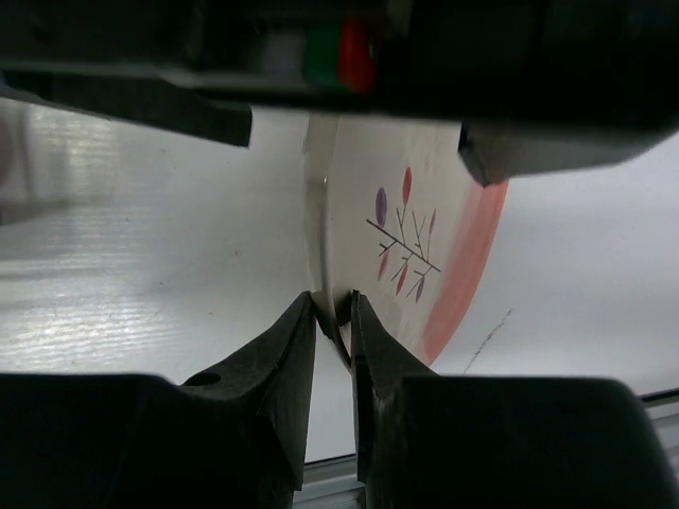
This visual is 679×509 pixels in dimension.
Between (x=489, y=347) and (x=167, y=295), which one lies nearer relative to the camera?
(x=167, y=295)

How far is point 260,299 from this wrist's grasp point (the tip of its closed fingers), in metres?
0.110

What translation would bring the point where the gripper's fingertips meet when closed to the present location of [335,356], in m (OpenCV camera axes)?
(-0.003, 0.048, 0.116)

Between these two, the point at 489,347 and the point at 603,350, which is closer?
the point at 489,347

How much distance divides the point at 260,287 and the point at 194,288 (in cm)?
3.7

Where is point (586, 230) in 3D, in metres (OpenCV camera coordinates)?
(0.178, -0.016, 0.311)

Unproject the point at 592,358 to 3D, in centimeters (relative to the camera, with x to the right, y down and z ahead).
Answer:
(19.1, 8.4, 32.4)

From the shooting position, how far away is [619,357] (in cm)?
33.2

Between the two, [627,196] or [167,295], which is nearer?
[167,295]

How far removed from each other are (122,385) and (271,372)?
4.8 cm

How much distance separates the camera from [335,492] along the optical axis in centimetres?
27.2

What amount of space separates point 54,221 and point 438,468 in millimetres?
246

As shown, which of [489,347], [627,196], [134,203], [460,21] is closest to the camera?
[460,21]

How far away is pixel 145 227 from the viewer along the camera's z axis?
8.94 inches

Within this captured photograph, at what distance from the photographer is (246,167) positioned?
0.239 metres

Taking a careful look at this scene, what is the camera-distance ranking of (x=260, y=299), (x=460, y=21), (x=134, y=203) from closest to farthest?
(x=460, y=21)
(x=134, y=203)
(x=260, y=299)

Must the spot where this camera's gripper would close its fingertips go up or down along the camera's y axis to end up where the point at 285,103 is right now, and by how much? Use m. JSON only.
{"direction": "up", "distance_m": 0.039}

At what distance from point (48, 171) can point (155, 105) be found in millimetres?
136

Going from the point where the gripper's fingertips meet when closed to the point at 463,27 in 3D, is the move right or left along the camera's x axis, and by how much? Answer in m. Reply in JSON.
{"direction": "right", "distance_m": 0.018}

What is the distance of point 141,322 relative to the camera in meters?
0.231

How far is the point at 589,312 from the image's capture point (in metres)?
0.319

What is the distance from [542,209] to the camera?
11.73 inches

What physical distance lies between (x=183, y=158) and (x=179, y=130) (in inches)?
4.29

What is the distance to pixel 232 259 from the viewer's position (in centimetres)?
24.2

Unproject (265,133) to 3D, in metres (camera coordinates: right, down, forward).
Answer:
(-0.047, -0.069, 0.240)

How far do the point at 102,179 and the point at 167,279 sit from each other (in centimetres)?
6.2

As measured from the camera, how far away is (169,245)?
0.759 feet
